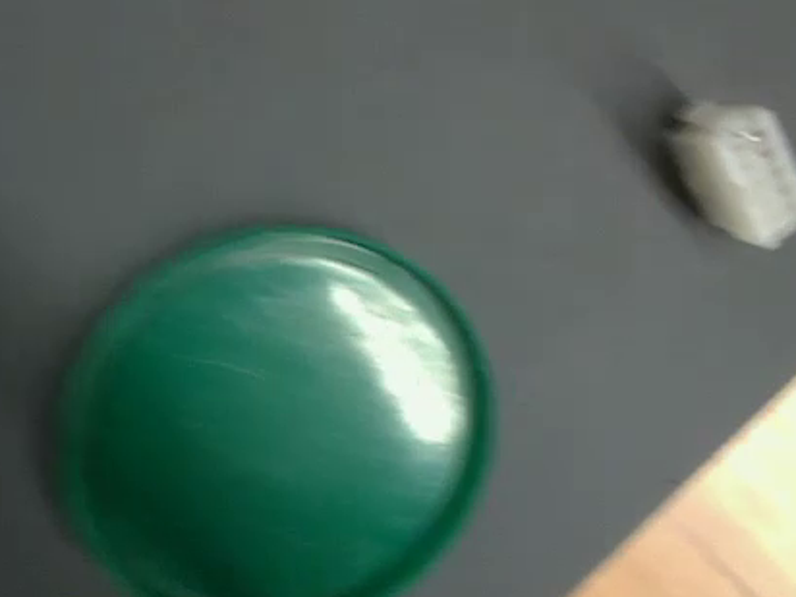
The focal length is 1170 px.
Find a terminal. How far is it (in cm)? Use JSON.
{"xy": [742, 172], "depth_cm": 22.4}
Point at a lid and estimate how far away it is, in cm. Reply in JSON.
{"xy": [275, 426], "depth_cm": 23.9}
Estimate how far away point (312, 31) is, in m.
0.225
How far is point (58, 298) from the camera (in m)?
0.227
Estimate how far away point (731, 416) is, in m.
0.263
